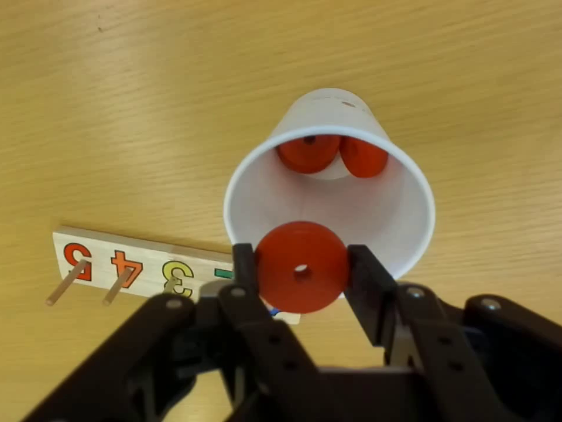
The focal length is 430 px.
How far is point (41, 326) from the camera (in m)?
0.455
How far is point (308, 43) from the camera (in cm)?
25.4
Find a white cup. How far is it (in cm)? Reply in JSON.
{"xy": [376, 210], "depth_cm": 23.7}
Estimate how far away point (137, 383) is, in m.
0.092
